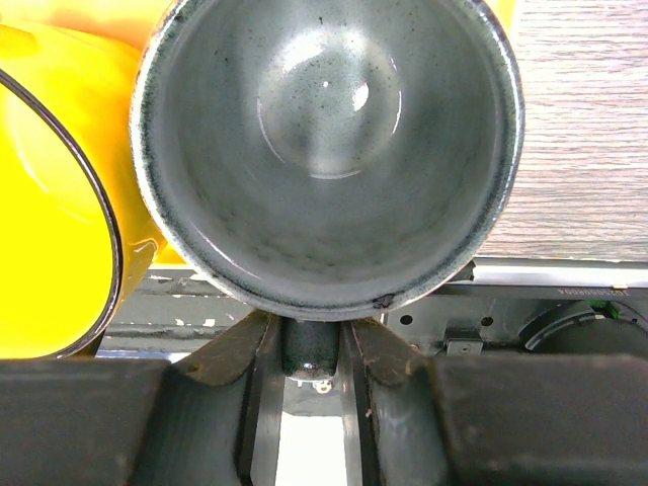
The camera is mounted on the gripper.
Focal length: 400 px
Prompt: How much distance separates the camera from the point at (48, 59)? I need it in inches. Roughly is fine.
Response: Approx. 3 inches.

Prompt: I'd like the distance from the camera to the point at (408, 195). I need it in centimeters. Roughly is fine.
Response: Approx. 11 centimeters.

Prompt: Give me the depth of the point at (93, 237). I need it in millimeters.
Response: Approx. 156 millimeters.

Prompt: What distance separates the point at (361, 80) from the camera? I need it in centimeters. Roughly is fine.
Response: Approx. 12 centimeters.

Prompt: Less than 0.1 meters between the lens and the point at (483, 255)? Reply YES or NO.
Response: NO.

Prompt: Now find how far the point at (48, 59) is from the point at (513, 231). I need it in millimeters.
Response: Approx. 182 millimeters.

